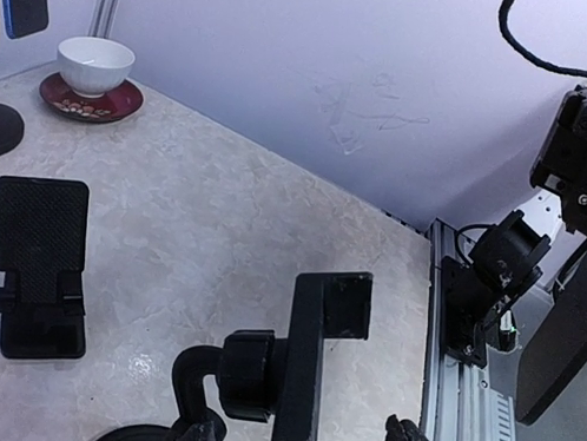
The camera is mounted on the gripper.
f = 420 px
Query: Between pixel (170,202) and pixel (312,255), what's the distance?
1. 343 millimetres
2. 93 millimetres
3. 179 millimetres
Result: 3. 179 millimetres
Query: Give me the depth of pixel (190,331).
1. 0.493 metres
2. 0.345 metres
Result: 2. 0.345 metres
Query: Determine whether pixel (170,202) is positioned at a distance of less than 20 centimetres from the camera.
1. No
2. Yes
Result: 1. No
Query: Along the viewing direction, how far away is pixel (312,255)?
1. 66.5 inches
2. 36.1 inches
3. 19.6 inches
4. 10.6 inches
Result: 3. 19.6 inches
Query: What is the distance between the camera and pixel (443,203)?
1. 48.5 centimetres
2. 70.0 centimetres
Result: 2. 70.0 centimetres
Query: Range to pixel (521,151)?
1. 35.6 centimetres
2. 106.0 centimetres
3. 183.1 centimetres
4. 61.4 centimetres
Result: 4. 61.4 centimetres
